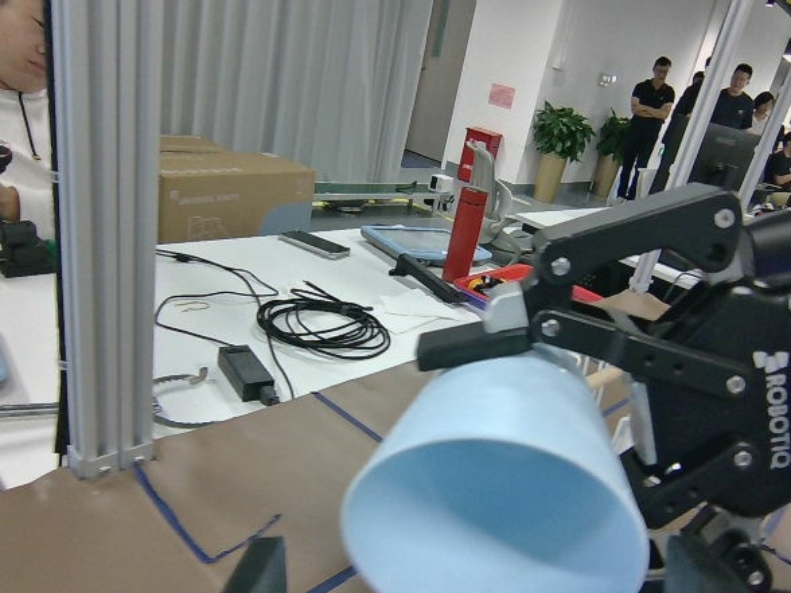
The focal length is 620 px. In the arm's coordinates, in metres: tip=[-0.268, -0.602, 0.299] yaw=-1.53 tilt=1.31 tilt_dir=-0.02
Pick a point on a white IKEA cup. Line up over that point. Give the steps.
White IKEA cup: pixel (491, 521)
Going straight down, the gripper lands at: (482, 548)
Gap right in the picture ≈ 0.009 m
Gap up in the picture ≈ 0.035 m
Picture right, in the arm's axes = (cos(yaw), sin(yaw)) = (cos(-1.53), sin(-1.53)) = (0.041, -0.999)
Picture up, in the arm's axes = (-sin(yaw), cos(yaw)) = (0.999, 0.041)
Move = gap right × picture right + gap up × picture up = 0.009 × (0.041, -0.999) + 0.035 × (0.999, 0.041) = (0.035, -0.008) m
Target = tip + move = (-0.268, -0.602) + (0.035, -0.008) = (-0.233, -0.610) m
Length of the move = √(0.035² + (-0.008)²) = 0.036 m
Lined up to begin with (within 0.02 m)? 0.036 ≥ 0.02, so no
